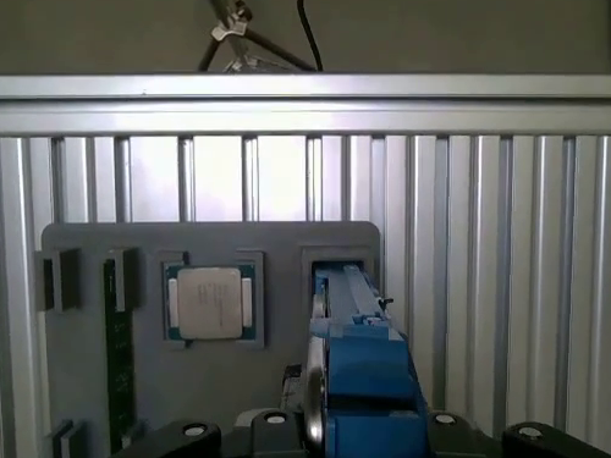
Tell me which of the grey fixture at (92, 260) and the disk at (365, 388) is more distant from the lens.
1: the disk
2: the grey fixture

2

quick q: the green memory stick at (110, 359) under 10 cm from the cam?
1: No
2: Yes

1

What's the range from the camera to point (234, 45)?
1: 85.8 cm
2: 39.7 cm

1

At what distance from the camera does the small white-topped chip at (210, 302) appear?
1: 10.1 cm
2: 14.2 cm
3: 20.0 cm
4: 28.2 cm

4

